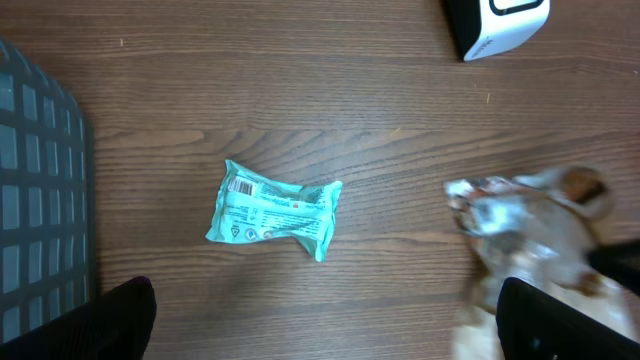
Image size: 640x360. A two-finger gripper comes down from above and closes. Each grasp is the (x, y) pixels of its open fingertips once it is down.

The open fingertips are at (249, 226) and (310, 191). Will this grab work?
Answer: No

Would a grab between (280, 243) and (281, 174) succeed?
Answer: Yes

